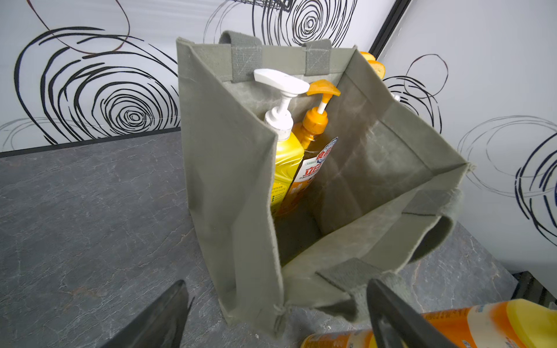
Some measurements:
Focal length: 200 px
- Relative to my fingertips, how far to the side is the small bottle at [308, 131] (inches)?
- About 1.9 in right.
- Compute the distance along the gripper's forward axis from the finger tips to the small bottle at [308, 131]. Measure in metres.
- Roughly 0.228 m.
